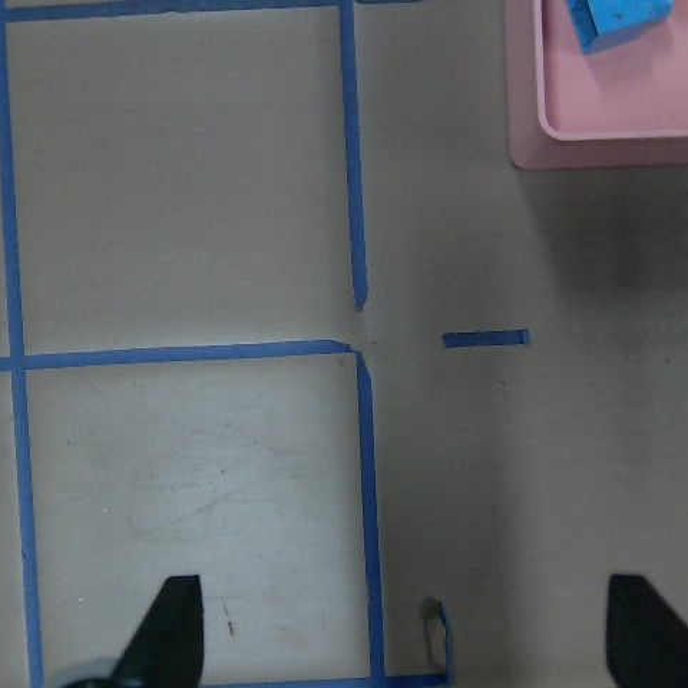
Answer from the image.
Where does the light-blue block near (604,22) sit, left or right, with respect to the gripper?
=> I'd say right.
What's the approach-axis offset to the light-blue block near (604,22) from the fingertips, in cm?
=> 29.2 cm forward.
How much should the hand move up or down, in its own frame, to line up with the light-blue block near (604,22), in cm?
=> The gripper should go 23.3 cm up.
